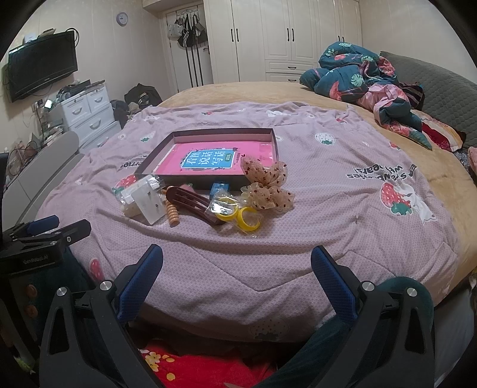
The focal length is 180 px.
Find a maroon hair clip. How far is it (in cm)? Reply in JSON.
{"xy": [193, 203], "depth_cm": 29.7}
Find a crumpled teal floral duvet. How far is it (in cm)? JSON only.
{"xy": [360, 74], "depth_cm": 77.5}
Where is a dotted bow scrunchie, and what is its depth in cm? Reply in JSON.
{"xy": [266, 186], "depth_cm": 28.0}
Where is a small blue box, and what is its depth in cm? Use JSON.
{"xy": [219, 188], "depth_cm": 31.5}
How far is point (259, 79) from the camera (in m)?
2.318
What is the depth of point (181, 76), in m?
2.824
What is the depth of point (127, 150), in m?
0.521
